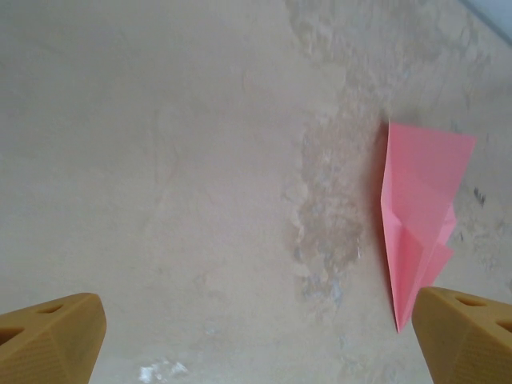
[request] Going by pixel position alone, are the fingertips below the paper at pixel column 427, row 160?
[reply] Yes.
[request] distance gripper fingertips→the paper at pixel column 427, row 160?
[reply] About 26.7 cm.
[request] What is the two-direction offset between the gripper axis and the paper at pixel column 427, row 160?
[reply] Right: 16.3 cm, then down: 3.2 cm.
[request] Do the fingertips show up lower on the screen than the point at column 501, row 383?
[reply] No.
